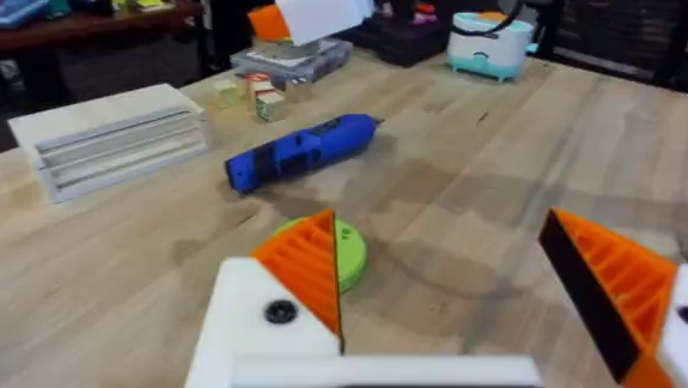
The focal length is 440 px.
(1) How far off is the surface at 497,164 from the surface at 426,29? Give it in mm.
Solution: About 374mm apart.
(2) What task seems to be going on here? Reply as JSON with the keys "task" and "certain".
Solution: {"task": "a robot or hand-held gripper reaching over a table of objects, perhaps to pick one up", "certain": false}
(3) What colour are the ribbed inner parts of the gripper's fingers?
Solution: Bright orange
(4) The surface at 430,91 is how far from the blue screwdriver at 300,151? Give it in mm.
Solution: I get 329mm.
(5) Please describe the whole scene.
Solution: An open gripper is held over a pale wooden table with several things on it, including a blue power-tool-like object, a round green item, a white box-like object and some small wooden blocks. Farther back there is another orange and white gripper-like part and a white and teal container. The background beyond the table is dark and cluttered.
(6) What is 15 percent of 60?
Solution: 9
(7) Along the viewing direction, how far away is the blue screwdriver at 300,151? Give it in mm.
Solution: Depth: 498mm.
